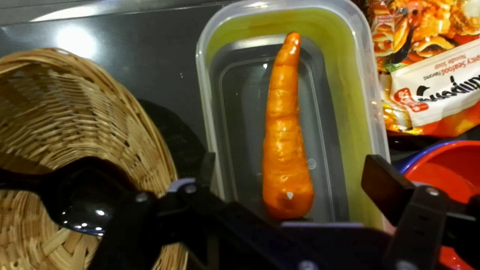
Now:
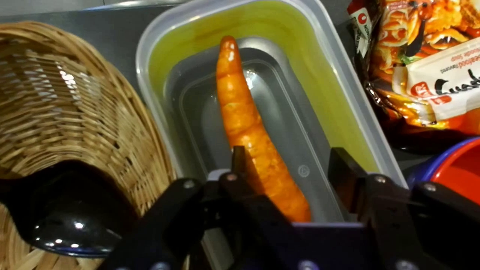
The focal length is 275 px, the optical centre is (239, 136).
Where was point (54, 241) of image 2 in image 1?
[81, 224]
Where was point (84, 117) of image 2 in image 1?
[98, 120]
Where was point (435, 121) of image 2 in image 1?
[411, 127]
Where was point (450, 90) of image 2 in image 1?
[431, 96]
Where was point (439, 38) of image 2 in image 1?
[426, 45]
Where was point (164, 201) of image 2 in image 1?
on the gripper
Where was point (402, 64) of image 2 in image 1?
[387, 72]
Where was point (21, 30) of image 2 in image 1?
[43, 56]
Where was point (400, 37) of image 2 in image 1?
[386, 48]
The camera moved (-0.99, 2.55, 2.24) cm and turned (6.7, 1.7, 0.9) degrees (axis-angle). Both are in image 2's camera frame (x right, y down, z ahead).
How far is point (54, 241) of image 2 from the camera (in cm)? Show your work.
Match in image 1: (81, 224)
Lens distortion: small
Without the rotation = (81, 224) rotated by (-6.7, -1.7, -0.9) degrees = (64, 266)
Disparity in y = 266 - 241 = 25 px
Pixels from centre = 266 - 136 = 130 px
Depth = (focal length * move down - pixels from centre * move ahead) / disparity = (275 * 2.55 - 130 * 2.24) / 25 = (701.25 - 291.2) / 25 = 410.05 / 25 = 16.4 cm
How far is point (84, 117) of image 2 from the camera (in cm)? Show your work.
Match in image 1: (98, 120)
Lens distortion: small
Without the rotation = (98, 120) rotated by (-6.7, -1.7, -0.9) degrees = (87, 155)
Disparity in y = 155 - 117 = 38 px
Pixels from centre = 155 - 136 = 19 px
Depth = (focal length * move down - pixels from centre * move ahead) / disparity = (275 * 2.55 - 19 * 2.24) / 38 = (701.25 - 42.56) / 38 = 658.69 / 38 = 17.3 cm
